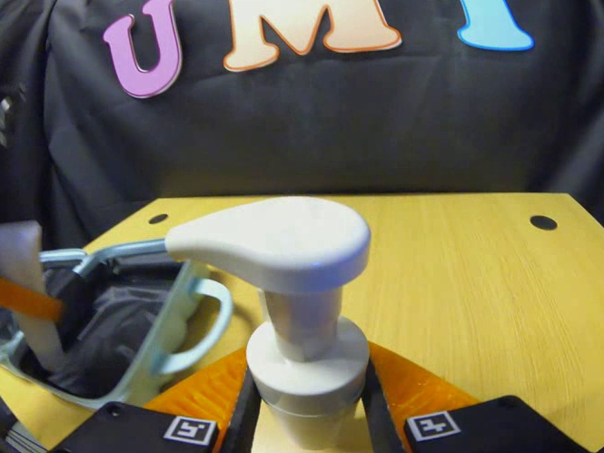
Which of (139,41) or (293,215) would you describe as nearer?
(293,215)

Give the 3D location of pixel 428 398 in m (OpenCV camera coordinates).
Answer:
(0.044, 0.069, 0.077)

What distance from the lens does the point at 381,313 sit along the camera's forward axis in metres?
0.334

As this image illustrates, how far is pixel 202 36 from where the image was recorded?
0.497 m

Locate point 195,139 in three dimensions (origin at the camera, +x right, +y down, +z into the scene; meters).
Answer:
(-0.266, -0.245, 0.652)

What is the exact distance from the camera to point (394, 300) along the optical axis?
13.82 inches

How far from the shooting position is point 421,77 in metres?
0.459

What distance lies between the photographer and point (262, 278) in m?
0.060

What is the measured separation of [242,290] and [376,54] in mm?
548

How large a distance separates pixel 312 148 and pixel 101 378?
615 mm

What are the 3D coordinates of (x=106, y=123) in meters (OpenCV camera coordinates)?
(-0.600, -0.353, 0.672)

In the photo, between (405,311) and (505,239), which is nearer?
(405,311)

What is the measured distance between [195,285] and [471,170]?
59.0cm

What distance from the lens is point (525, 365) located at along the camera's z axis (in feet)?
0.669

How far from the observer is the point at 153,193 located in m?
0.788

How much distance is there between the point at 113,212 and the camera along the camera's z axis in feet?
2.856

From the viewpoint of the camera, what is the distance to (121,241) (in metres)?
0.620

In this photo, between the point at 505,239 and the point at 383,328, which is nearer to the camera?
the point at 383,328

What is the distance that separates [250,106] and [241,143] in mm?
104

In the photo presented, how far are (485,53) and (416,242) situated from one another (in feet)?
1.525

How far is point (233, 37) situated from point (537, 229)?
0.767 m

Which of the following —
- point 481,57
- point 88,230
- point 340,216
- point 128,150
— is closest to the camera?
point 340,216

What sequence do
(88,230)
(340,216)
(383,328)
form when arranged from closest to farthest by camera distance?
1. (340,216)
2. (383,328)
3. (88,230)
